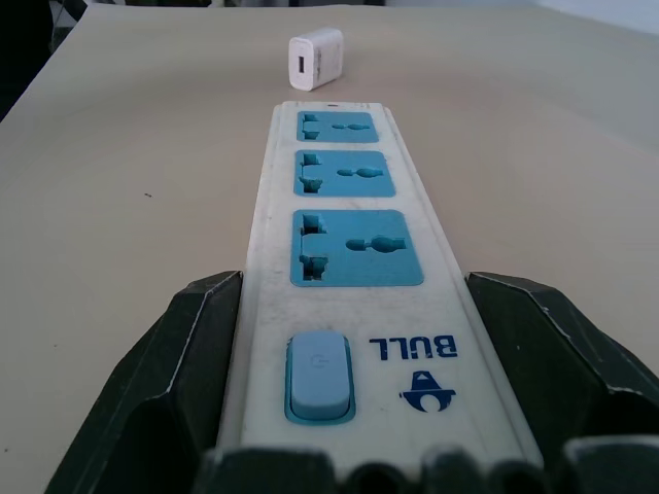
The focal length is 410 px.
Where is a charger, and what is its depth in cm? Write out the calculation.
Pixel: (315, 59)
Endpoints: (316, 31), (316, 87)
Apparent size = 87 - 31 = 56 px
True size: about 3.8 cm
Distance = focal length * true size / apparent size = 410 * 3.8 / 56 = 27.8 cm
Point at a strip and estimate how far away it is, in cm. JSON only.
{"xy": [349, 257], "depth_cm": 10.2}
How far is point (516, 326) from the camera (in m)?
0.079
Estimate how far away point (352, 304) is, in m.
0.089
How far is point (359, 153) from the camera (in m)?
0.147
